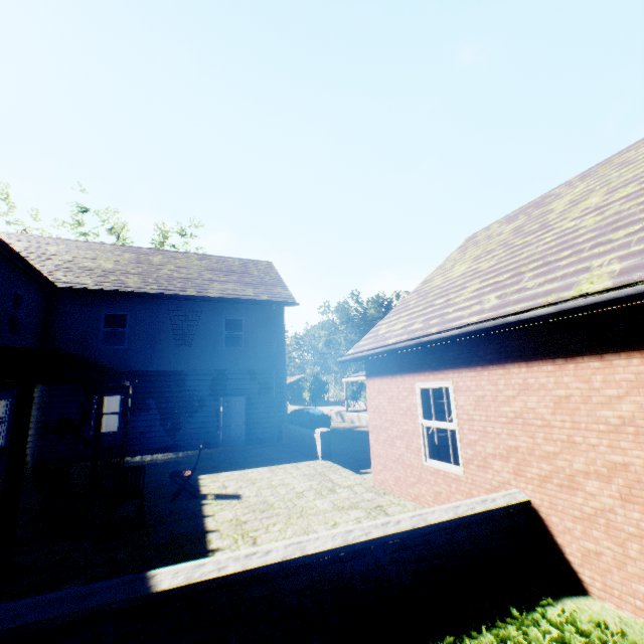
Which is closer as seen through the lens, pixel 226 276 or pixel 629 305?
pixel 629 305

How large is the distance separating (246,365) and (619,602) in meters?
14.1

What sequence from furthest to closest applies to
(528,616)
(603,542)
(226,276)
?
(226,276)
(603,542)
(528,616)

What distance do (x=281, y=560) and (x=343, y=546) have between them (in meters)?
0.67

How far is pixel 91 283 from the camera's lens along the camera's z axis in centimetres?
1409

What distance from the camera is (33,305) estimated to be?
11945mm

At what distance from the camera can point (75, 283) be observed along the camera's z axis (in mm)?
13797

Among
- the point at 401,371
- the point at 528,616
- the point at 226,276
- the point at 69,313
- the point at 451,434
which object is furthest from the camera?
the point at 226,276

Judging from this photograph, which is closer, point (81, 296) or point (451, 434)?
point (451, 434)

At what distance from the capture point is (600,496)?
370 cm

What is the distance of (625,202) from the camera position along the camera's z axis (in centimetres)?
508

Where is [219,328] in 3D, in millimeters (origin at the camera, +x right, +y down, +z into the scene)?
(-4944, 317, 15586)

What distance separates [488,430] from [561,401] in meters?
1.27

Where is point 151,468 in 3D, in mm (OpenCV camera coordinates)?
(-5777, 4959, 10906)

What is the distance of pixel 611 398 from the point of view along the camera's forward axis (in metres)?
3.63

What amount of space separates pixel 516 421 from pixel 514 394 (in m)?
0.37

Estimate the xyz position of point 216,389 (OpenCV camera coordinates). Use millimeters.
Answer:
(-4886, 3156, 14961)

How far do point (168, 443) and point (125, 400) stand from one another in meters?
2.54

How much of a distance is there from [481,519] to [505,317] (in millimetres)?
2714

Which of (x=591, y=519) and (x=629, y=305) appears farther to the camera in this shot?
(x=591, y=519)

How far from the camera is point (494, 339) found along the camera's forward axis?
505 cm

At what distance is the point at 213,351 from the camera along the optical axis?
15.3 metres

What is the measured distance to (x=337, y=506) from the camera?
260 inches
